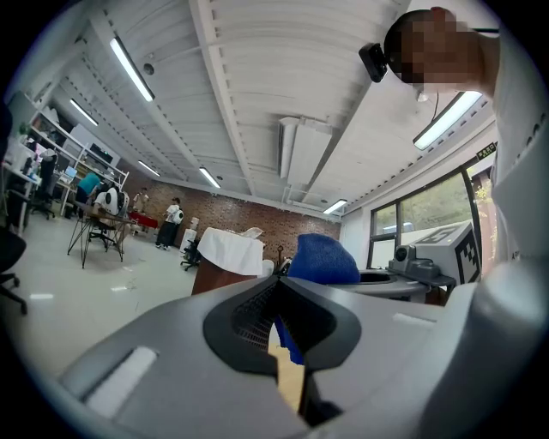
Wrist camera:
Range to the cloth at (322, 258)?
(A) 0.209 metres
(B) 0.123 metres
B
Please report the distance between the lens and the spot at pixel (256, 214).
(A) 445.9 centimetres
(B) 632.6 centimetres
A
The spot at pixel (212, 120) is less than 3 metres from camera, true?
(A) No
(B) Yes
B
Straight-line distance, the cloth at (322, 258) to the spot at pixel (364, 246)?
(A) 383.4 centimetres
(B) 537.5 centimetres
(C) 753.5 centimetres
A
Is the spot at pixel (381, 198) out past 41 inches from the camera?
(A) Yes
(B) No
A
